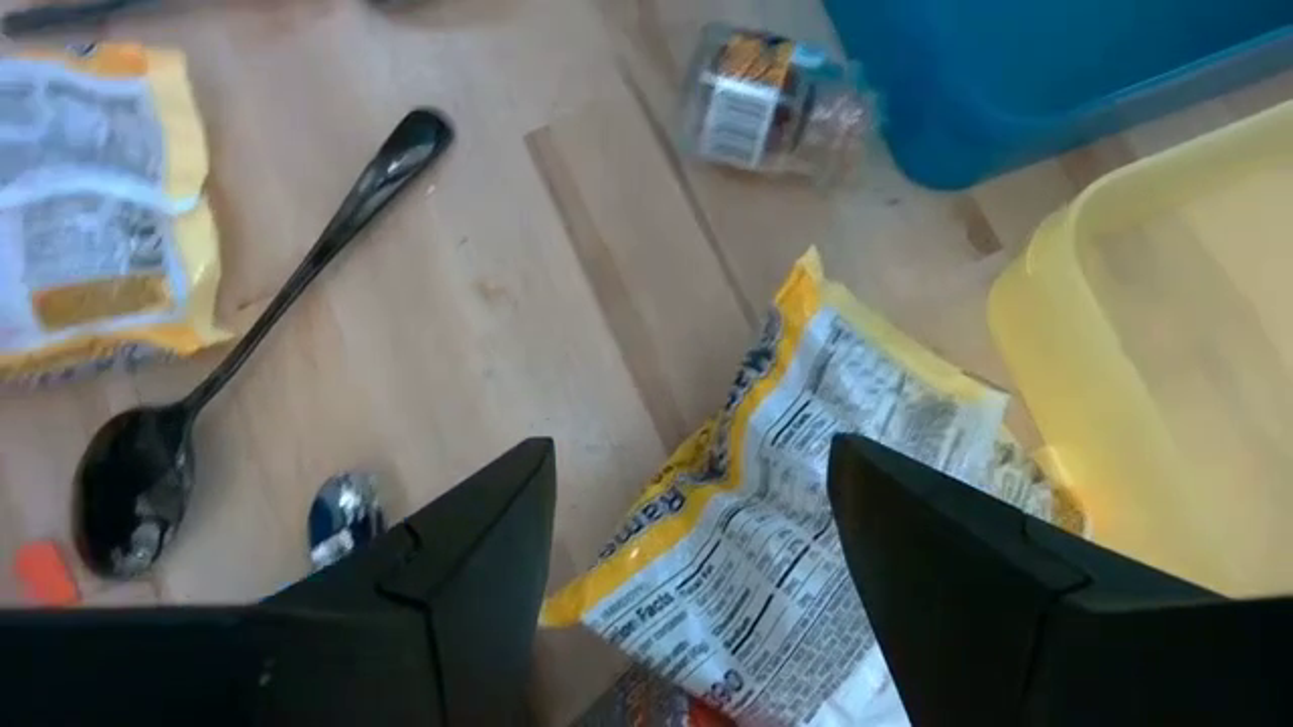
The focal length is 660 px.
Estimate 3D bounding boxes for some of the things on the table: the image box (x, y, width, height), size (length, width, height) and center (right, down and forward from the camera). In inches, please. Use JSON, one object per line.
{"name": "small clear plastic bottle", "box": [679, 24, 198, 160], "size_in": [2.2, 1.4, 1.6], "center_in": [1.6, -3.0, 8.3]}

